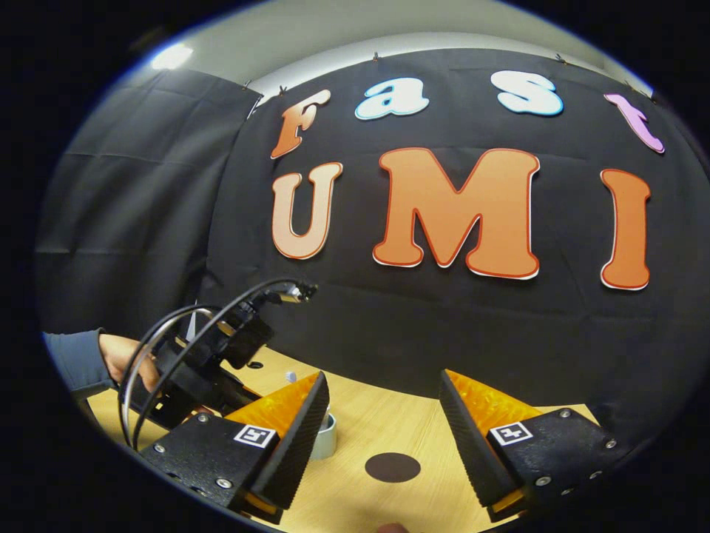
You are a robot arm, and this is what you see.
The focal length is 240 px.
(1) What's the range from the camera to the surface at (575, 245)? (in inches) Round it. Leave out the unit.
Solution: 13
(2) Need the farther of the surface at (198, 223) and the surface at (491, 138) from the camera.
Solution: surface at (198, 223)
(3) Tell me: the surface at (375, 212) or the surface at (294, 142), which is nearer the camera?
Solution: surface at (375, 212)
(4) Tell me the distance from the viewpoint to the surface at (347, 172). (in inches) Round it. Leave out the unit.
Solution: 24
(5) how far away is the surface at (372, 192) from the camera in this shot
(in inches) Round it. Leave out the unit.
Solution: 22
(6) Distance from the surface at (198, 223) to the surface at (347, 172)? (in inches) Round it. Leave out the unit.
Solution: 23
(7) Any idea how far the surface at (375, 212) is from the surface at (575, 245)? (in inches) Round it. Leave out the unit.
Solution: 19
